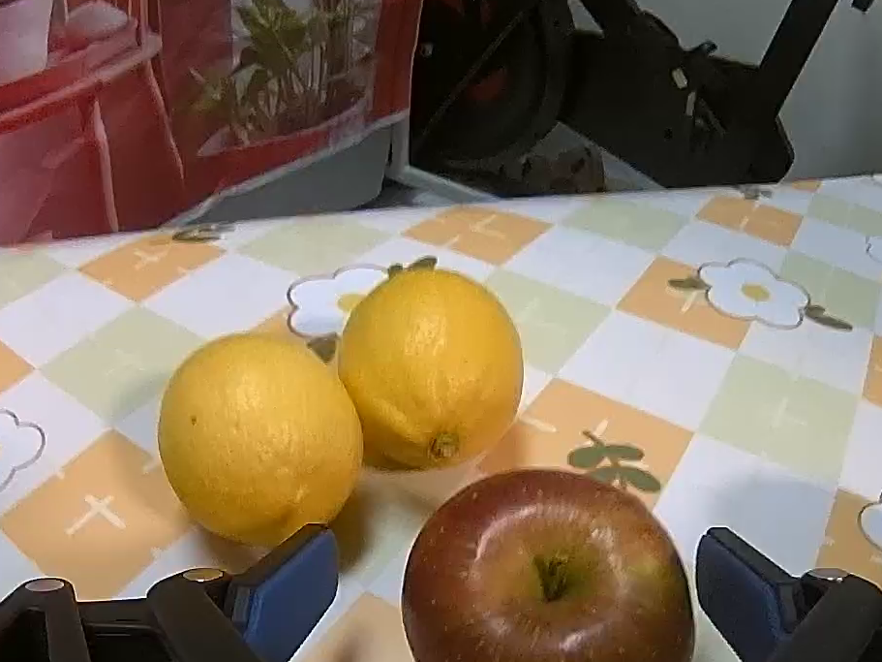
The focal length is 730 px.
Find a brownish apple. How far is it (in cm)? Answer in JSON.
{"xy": [549, 605], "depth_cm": 12.7}
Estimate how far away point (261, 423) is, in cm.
17.0
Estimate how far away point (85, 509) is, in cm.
19.5
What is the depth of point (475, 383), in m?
0.202
